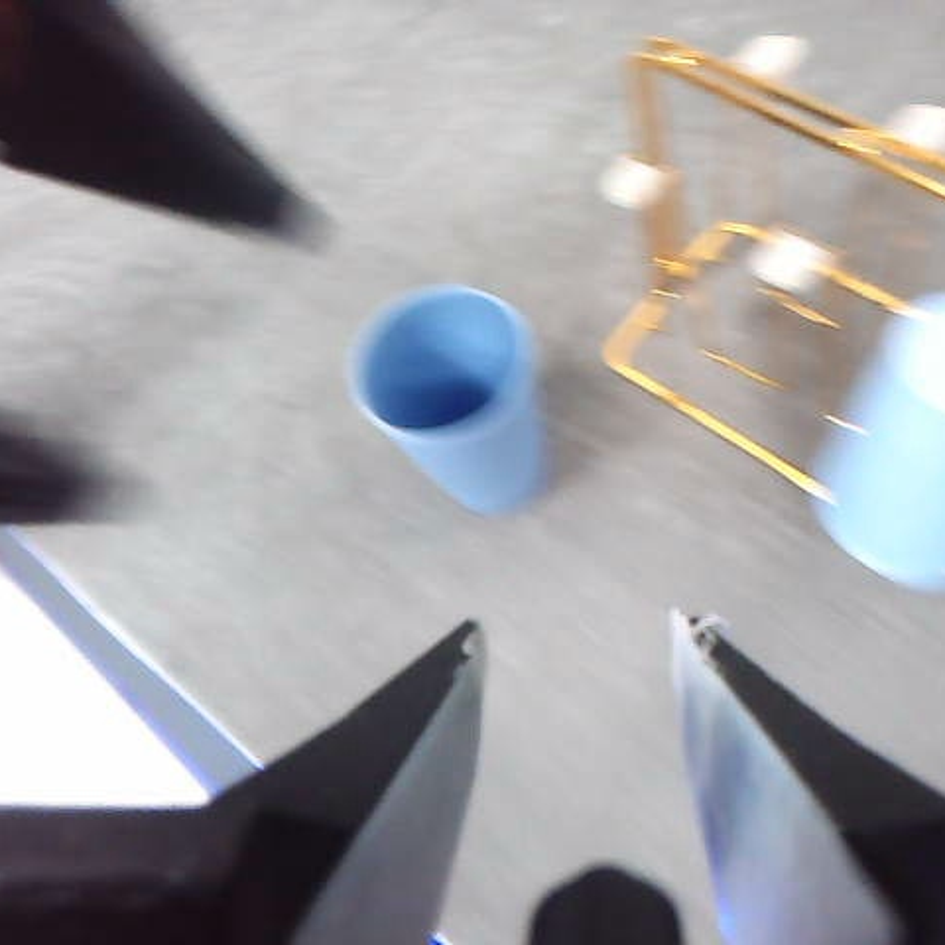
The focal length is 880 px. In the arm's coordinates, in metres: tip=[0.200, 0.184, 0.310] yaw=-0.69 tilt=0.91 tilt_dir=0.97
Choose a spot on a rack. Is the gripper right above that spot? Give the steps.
Rack: at (739, 375)
Where the gripper would land: (662, 876)
Gap right in the image ≈ 0.053 m
Gap up in the image ≈ 0.258 m
Image right, in the arm's axes = (cos(yaw), sin(yaw)) = (cos(-0.69), sin(-0.69)) = (0.771, -0.637)
Image up, in the arm's axes = (-sin(yaw), cos(yaw)) = (0.637, 0.771)
Move = gap right × image right + gap up × image up = 0.053 × (0.771, -0.637) + 0.258 × (0.637, 0.771) = (0.205, 0.165) m
New position = tip + move = (0.200, 0.184) + (0.205, 0.165) = (0.405, 0.349) m
Length of the move = √(0.205² + 0.165²) = 0.263 m
Lined up (within 0.02 m)? 0.263 ≥ 0.02, so no
